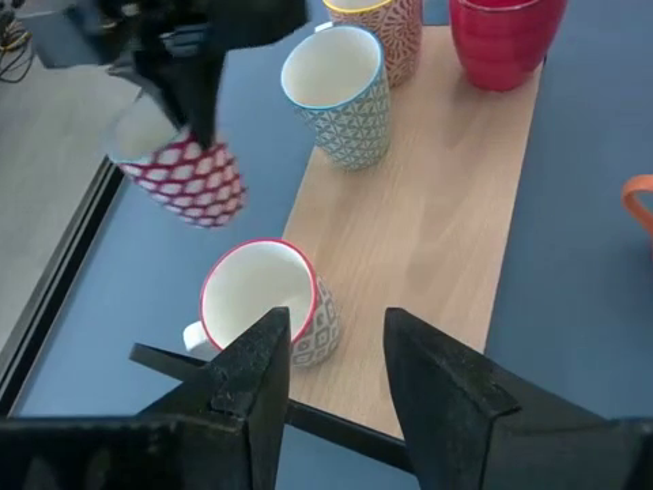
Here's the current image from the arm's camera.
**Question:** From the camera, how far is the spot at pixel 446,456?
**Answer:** Approximately 7.2 cm.

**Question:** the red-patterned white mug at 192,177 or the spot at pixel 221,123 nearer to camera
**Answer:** Pretty sure it's the red-patterned white mug at 192,177.

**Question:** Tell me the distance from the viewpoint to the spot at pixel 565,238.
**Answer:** Maybe 39.0 cm.

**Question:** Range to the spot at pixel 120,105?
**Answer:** About 183.7 cm.

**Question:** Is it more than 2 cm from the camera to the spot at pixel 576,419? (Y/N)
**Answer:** Y

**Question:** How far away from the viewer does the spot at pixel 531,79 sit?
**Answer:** The camera is 41.1 cm from the spot at pixel 531,79.

